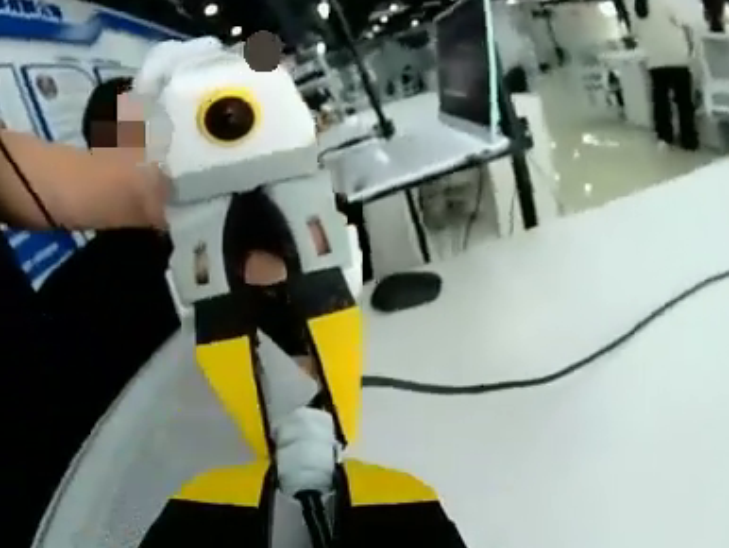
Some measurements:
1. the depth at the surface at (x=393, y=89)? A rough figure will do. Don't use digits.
five hundred two centimetres
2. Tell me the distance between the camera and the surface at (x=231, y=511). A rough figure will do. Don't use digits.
seven centimetres
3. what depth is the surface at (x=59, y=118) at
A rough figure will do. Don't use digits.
one hundred forty-four centimetres
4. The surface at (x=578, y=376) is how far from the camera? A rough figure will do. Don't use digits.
thirty-four centimetres
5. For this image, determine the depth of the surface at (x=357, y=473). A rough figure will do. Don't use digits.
ten centimetres
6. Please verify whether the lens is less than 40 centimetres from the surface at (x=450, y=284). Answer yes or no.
no
